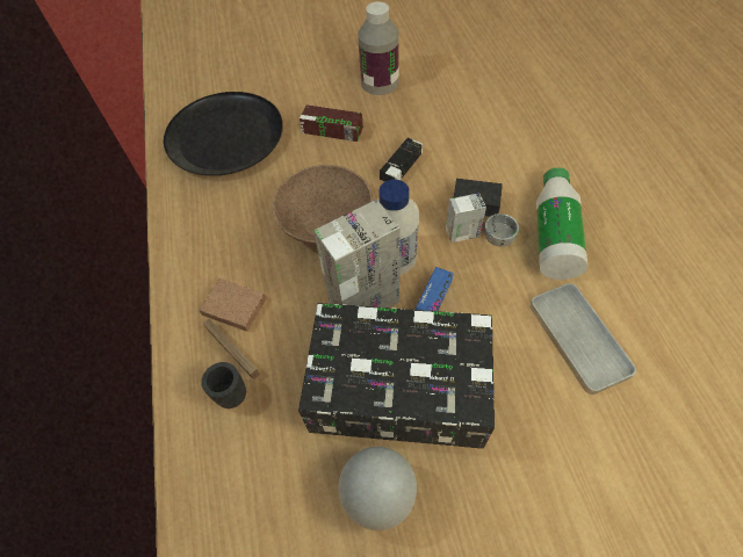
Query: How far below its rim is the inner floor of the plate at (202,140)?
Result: 11 millimeters
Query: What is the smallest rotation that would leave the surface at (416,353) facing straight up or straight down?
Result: 0°
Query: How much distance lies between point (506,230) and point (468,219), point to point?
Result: 64 millimeters
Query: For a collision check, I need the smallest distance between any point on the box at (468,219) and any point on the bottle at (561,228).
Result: 63 millimeters
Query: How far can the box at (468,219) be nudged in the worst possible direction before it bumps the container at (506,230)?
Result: 5 millimeters
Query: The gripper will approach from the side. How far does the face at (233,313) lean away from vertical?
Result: 90°
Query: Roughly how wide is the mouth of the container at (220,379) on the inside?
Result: 26 millimeters
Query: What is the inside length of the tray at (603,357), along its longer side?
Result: 112 millimeters
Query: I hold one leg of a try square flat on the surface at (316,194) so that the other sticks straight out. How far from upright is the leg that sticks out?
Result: 37°
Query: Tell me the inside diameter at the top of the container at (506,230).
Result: 34 millimeters
